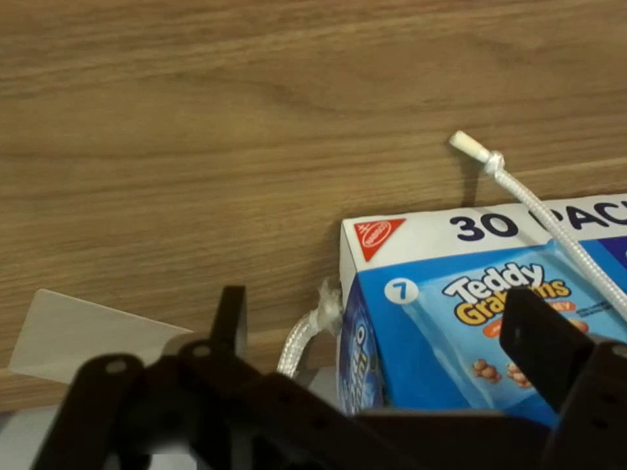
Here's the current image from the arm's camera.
Which is nearer to the camera, would you say: pixel x=287, y=410 or pixel x=484, y=166?
pixel x=287, y=410

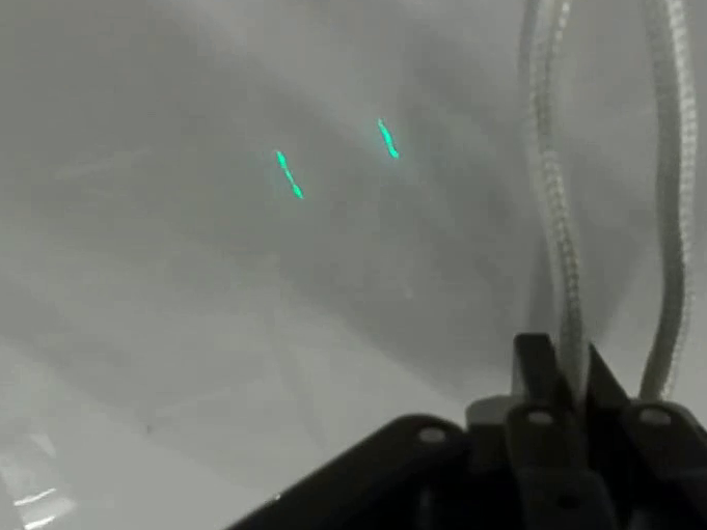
Which is nearer to the camera, would you say: pixel x=59, y=517 or pixel x=481, y=30?
pixel x=481, y=30

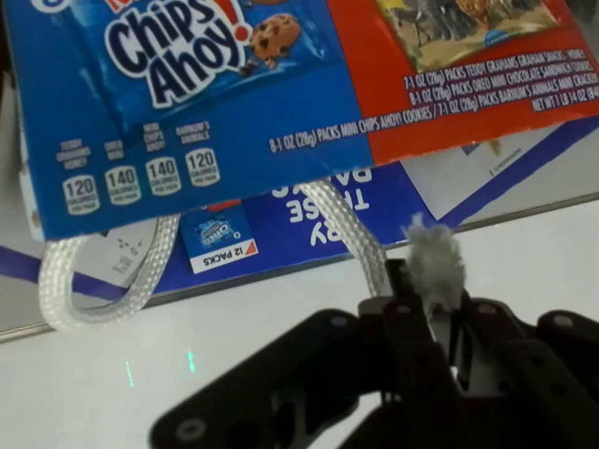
Which is nearer to the camera, would you say: pixel x=406, y=345 or pixel x=14, y=104?
pixel x=406, y=345

